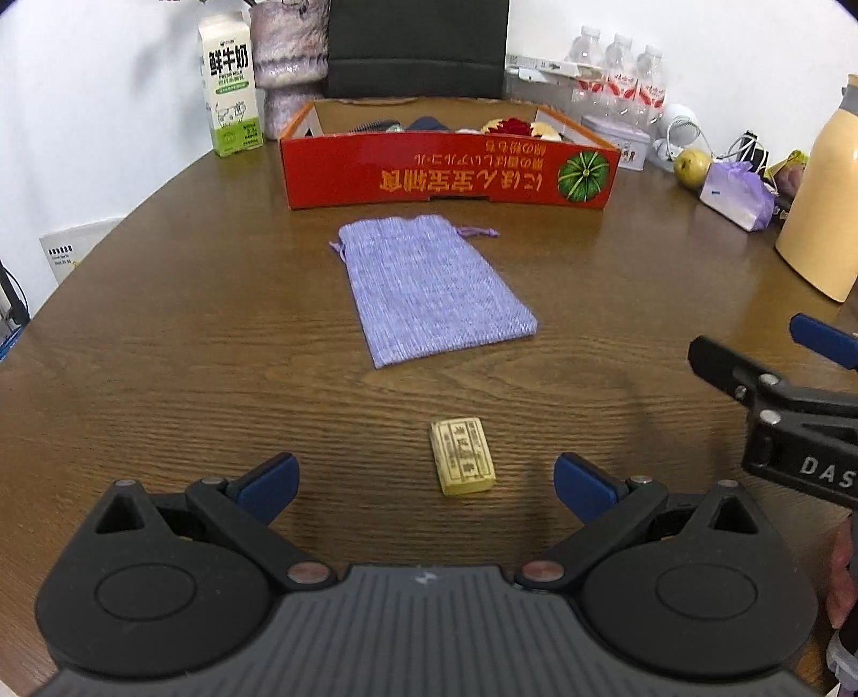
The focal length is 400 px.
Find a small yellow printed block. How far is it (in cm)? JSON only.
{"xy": [462, 456], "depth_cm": 16.0}
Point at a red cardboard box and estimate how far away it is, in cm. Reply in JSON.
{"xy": [448, 175], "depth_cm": 33.4}
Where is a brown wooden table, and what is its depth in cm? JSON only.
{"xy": [160, 333], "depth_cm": 22.1}
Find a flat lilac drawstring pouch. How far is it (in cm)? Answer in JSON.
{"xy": [431, 292], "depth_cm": 24.9}
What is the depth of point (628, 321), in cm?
24.5
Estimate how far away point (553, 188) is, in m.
0.355
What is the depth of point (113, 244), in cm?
31.3
